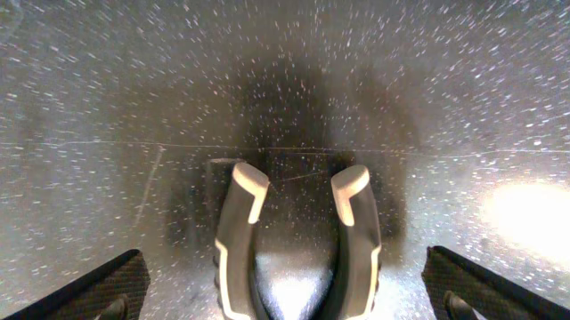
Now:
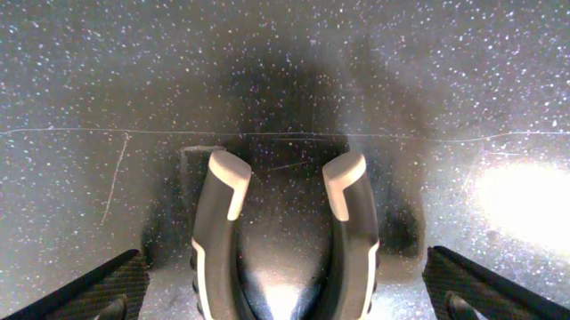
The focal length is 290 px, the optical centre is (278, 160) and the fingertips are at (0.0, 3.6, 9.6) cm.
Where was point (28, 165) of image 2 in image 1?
[75, 173]
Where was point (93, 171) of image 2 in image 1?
[131, 178]
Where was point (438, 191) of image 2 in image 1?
[435, 201]
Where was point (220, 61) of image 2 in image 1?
[244, 86]
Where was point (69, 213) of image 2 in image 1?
[107, 216]
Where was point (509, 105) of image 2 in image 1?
[496, 126]
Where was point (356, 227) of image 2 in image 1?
[361, 231]
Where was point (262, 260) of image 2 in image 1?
[275, 262]
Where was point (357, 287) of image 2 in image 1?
[361, 287]
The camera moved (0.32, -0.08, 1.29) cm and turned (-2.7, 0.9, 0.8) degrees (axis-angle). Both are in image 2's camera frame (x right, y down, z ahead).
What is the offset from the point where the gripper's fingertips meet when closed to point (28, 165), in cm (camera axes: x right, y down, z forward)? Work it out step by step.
Same point in image 1: (75, 173)
Lens distortion: small
Without the rotation = (75, 173) rotated by (2.7, -0.9, -0.8) degrees = (69, 162)
Disparity in x = 69 - 28 = 41 px
Pixels from centre = 69 - 278 = -209 px
Depth = (focal length × move right - pixels from centre × move ahead) / disparity = (290 × 0.32 - (-209) × 1.29) / 41 = (92.8 - (-269.61)) / 41 = 362.41 / 41 = 8.8 cm
Right of the camera ≈ -7.8 cm
Down from the camera ≈ 0.2 cm
Offset = (right, down, depth) - fingertips = (-7.8, 0.2, 8.8) - (0.0, 3.6, 9.6) = (-7.8, -3.4, -0.8) cm
Would the fingertips close on that exact spot? no
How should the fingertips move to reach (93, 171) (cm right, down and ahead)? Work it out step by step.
Same point in image 1: (131, 178)
Lens distortion: small
Without the rotation = (131, 178) rotated by (2.7, -0.9, -0.8) degrees = (126, 166)
Disparity in x = 126 - 93 = 33 px
Pixels from centre = 126 - 278 = -152 px
Depth = (focal length × move right - pixels from centre × move ahead) / disparity = (290 × 0.32 - (-152) × 1.29) / 33 = (92.8 - (-196.08)) / 33 = 288.88 / 33 = 8.8 cm
Right of the camera = (x - centre x) × depth / focal length = (93 - 278) × 8.8 / 290 = -5.6 cm
Down from the camera = (y - centre y) × depth / focal length = (171 - 160) × 8.8 / 290 = 0.3 cm
Offset = (right, down, depth) - fingertips = (-5.6, 0.3, 8.8) - (0.0, 3.6, 9.6) = (-5.6, -3.3, -0.8) cm
Would the fingertips close on that exact spot? no
